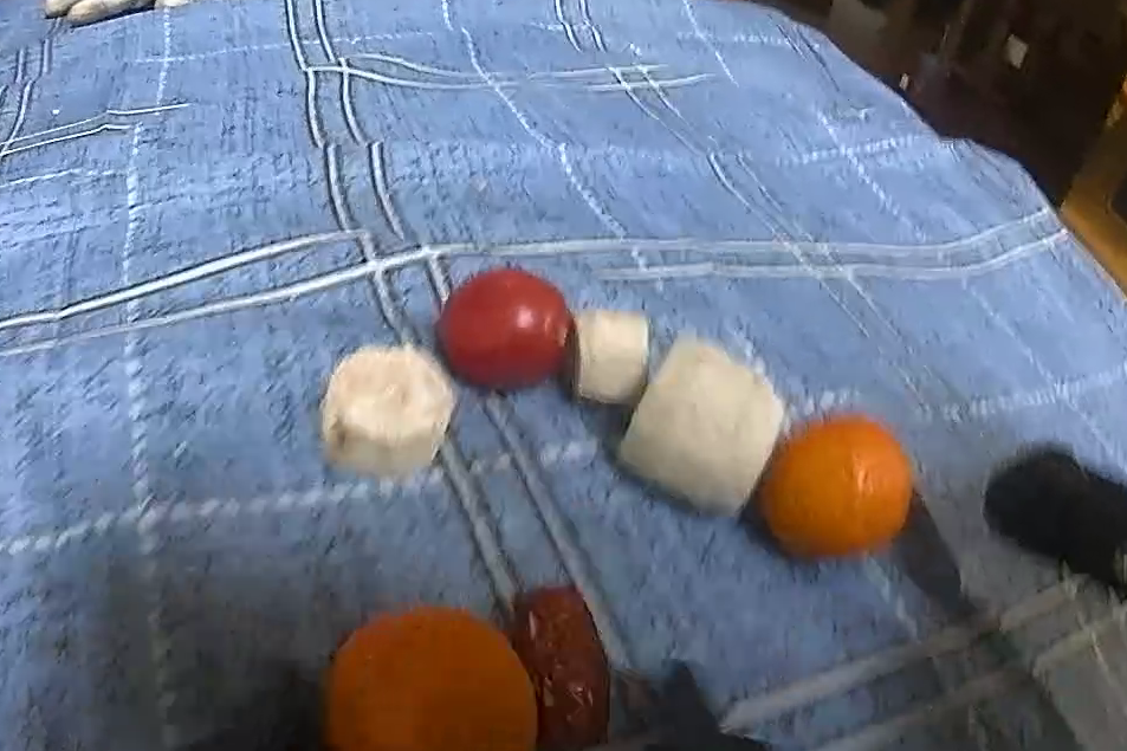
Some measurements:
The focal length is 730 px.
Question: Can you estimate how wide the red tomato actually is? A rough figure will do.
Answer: 3 cm

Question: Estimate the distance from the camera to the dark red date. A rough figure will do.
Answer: 11 cm

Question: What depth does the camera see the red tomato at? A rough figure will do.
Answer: 16 cm

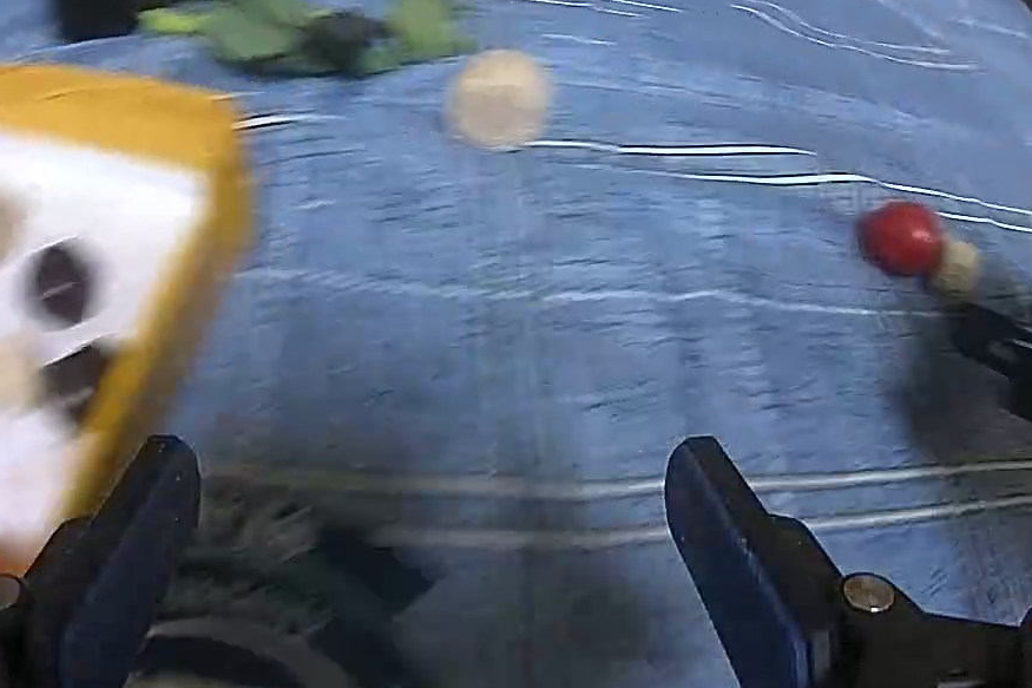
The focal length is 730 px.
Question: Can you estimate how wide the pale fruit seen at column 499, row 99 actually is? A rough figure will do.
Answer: 4 cm

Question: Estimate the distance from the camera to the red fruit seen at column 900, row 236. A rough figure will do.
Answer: 23 cm

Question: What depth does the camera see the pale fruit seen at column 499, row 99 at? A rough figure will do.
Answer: 26 cm

